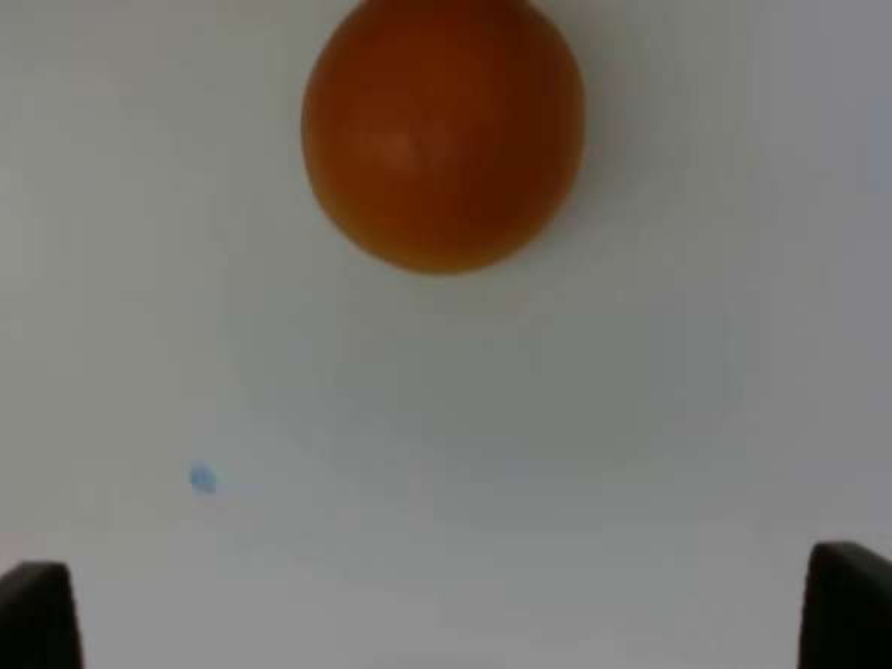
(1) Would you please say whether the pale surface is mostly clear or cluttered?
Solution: The pale surface is mostly clear.
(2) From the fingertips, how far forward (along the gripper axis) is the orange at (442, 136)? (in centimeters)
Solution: Approx. 10 cm.
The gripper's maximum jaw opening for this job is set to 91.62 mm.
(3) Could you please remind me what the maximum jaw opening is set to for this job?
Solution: The maximum jaw opening is set to 91.62 mm.
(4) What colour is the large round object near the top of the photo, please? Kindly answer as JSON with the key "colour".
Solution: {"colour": "orange"}
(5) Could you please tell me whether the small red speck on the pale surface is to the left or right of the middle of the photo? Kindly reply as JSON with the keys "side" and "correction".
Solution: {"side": "left", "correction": "The small speck is blue, not red."}
